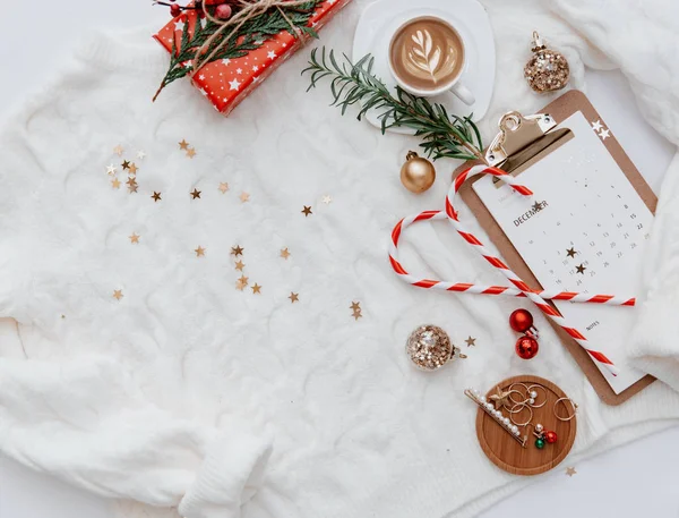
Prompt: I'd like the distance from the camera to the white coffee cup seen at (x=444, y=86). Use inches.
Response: Close to 36.4 inches.

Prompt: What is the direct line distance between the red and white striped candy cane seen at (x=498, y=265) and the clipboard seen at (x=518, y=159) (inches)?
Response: Straight line: 4.0 inches.

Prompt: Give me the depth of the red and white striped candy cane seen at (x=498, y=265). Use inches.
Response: 37.5 inches, roughly.

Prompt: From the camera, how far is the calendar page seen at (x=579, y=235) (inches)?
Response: It's 37.5 inches away.

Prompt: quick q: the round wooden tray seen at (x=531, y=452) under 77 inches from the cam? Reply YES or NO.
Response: YES

